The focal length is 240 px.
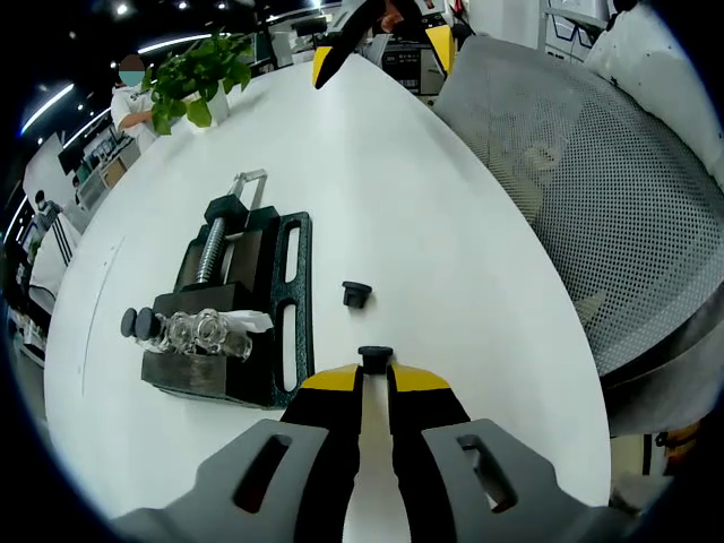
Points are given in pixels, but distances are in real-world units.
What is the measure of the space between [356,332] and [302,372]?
0.041m

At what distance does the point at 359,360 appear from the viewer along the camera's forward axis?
129mm

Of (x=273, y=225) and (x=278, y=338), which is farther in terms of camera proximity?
(x=273, y=225)

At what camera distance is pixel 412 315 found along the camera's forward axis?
14.2 cm

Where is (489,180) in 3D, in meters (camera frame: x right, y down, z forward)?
(0.120, -0.085, 0.212)

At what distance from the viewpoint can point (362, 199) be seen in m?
0.208

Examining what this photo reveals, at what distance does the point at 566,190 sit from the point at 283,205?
274mm

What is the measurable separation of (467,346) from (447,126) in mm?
304

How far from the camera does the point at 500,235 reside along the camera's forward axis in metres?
0.169

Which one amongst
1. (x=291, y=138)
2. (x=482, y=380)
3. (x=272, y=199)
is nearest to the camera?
(x=482, y=380)

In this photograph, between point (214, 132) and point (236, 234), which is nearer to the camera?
point (236, 234)

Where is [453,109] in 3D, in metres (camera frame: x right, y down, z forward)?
(0.126, -0.236, 0.295)

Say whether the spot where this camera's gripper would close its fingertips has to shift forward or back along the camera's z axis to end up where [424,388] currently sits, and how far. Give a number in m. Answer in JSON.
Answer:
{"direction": "back", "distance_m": 0.033}

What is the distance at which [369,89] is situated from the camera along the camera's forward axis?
0.444 meters

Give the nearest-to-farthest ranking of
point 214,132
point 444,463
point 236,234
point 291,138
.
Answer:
point 444,463 < point 236,234 < point 291,138 < point 214,132

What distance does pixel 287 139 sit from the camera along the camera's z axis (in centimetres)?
31.5

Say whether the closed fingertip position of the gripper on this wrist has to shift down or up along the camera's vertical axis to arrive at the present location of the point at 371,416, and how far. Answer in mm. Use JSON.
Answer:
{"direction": "down", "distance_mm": 23}

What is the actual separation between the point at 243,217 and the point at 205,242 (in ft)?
0.134

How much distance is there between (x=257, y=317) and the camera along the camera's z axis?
10.9 cm

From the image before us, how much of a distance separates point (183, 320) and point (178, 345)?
1.5 centimetres

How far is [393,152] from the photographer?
253mm

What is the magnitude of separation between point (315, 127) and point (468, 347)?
0.364 m

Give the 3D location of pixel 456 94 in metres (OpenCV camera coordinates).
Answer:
(0.131, -0.260, 0.282)

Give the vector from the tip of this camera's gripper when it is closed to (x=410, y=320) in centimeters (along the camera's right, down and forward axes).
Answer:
(2.0, -2.5, 2.4)

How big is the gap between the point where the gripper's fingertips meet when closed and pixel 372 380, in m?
0.010

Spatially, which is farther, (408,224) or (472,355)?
(408,224)

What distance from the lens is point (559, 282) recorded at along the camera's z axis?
0.139 metres
